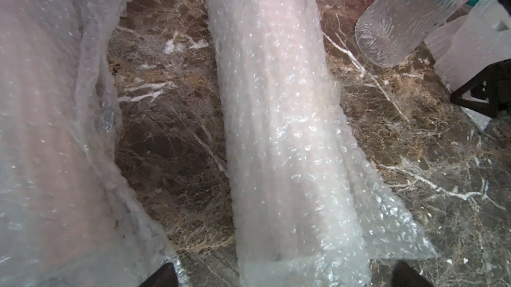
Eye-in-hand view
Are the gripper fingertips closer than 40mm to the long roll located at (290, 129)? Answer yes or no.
No.
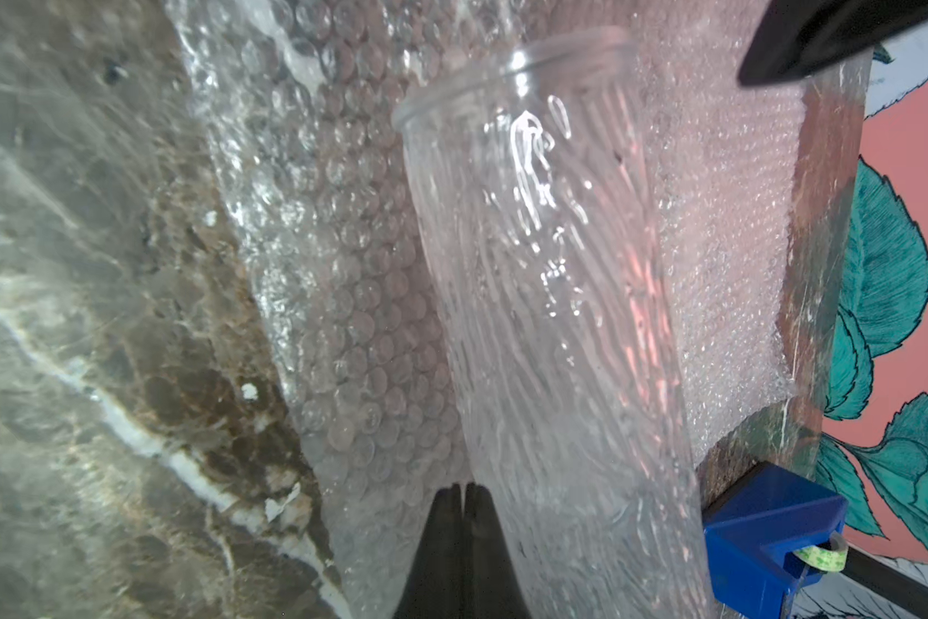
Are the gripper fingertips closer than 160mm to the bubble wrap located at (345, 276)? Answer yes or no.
Yes.
